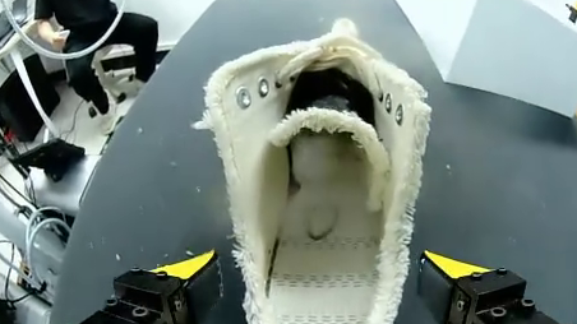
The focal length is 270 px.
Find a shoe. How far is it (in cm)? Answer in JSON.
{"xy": [318, 123], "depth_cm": 11.2}
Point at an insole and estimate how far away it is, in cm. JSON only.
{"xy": [324, 265], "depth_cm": 14.8}
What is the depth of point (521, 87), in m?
0.289
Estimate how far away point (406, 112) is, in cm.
11.1
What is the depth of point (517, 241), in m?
0.174
